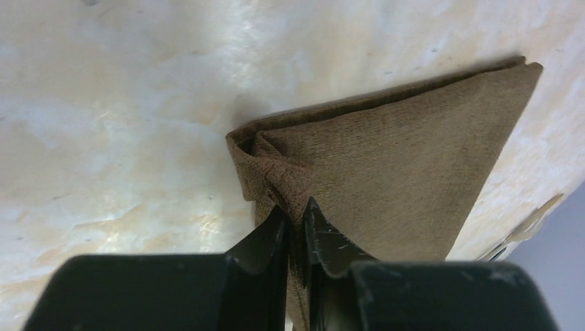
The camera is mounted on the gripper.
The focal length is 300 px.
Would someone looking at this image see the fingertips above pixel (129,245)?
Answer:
Yes.
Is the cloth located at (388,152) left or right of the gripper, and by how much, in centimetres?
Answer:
Right: 5.5 centimetres.
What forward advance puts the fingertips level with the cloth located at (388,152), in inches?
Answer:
1.6 inches.
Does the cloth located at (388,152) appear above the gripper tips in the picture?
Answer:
Yes.
